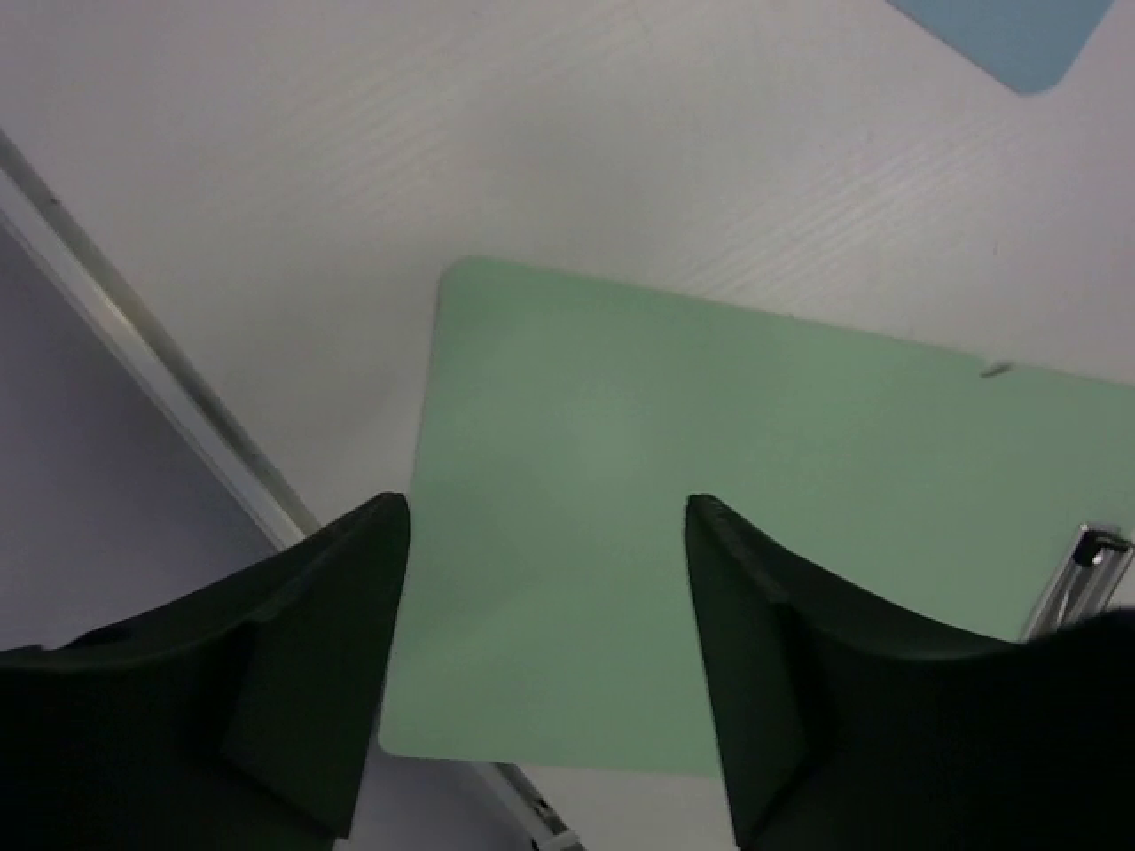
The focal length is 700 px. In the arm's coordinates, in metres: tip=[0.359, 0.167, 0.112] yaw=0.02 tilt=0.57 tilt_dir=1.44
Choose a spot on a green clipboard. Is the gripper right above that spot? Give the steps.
Green clipboard: at (612, 515)
Going straight down, the gripper lands at: (529, 384)
Offset right in the image ≈ 0.031 m
Offset up in the image ≈ -0.056 m
Image right, in the arm's axes = (cos(yaw), sin(yaw)) = (cos(0.02), sin(0.02)) = (1.000, 0.020)
Image up, in the arm's axes = (-sin(yaw), cos(yaw)) = (-0.020, 1.000)
Move = offset right * image right + offset up * image up = 0.031 * (1.000, 0.020) + (-0.056) * (-0.020, 1.000) = (0.032, -0.055) m
Target = tip + move = (0.359, 0.167) + (0.032, -0.055) = (0.391, 0.112) m
Distance to move = sqrt(0.032^2 + (-0.055)^2) = 0.064 m
Lined up (within 0.02 m)? 0.064 >= 0.02, so no
